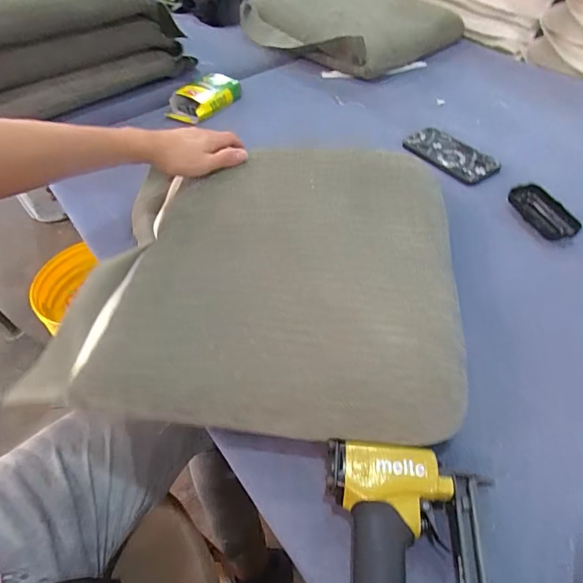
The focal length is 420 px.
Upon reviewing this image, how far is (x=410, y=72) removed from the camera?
0.930 metres

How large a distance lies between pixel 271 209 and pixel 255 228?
39 millimetres

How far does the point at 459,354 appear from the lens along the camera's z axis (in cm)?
39.8

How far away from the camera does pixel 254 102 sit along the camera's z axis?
104.7 centimetres

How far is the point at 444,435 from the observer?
0.360 metres

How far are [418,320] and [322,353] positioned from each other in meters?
0.104

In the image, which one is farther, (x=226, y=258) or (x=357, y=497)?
(x=226, y=258)

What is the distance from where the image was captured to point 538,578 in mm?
321

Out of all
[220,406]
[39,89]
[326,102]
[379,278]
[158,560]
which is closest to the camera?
[220,406]

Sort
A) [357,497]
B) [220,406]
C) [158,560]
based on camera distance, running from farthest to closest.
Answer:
[158,560] → [220,406] → [357,497]

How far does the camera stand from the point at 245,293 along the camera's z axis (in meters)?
0.429

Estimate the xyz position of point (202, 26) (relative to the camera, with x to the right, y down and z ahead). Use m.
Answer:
(-0.254, -0.760, 1.231)

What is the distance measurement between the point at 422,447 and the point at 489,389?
4.57 inches

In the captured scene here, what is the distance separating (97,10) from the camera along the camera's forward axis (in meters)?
0.799

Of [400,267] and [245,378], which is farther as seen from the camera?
[400,267]

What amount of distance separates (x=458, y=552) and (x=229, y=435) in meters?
0.227

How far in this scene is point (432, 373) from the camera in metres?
0.372

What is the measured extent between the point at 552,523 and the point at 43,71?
3.332 ft

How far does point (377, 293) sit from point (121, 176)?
19.27 inches

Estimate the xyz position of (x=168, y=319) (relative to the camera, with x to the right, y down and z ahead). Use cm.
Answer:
(-12.2, 2.8, 41.7)

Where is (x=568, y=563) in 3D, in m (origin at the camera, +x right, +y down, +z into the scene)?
(0.232, 0.227, 0.331)

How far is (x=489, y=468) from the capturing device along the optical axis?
0.374 meters

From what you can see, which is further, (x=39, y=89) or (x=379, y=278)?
(x=39, y=89)
